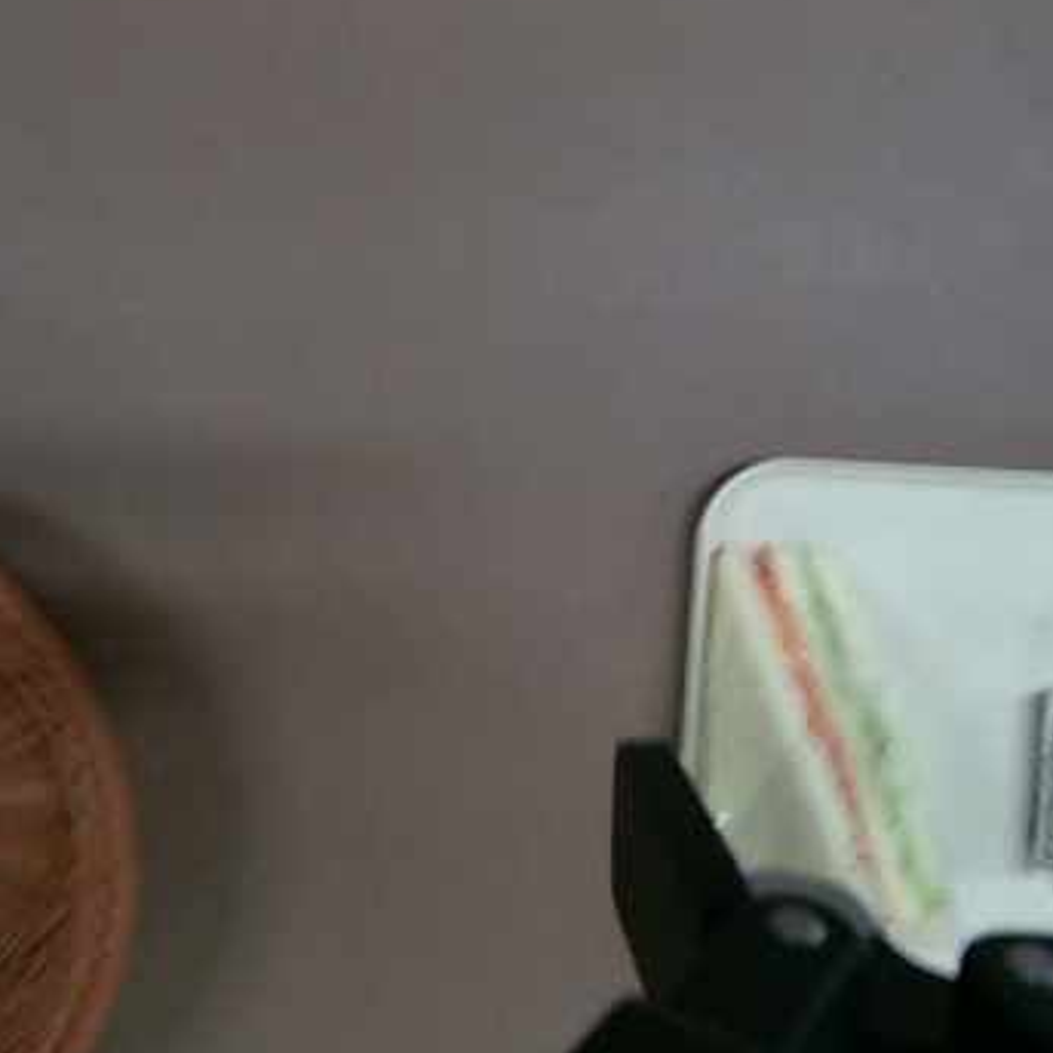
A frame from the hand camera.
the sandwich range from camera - 419 mm
